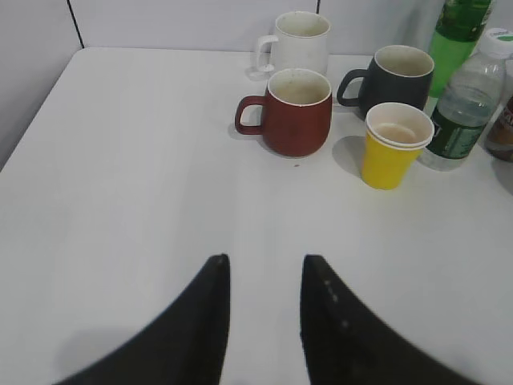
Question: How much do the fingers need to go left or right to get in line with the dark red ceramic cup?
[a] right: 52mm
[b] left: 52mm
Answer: a

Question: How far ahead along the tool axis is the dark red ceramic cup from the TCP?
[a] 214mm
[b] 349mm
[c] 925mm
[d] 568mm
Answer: b

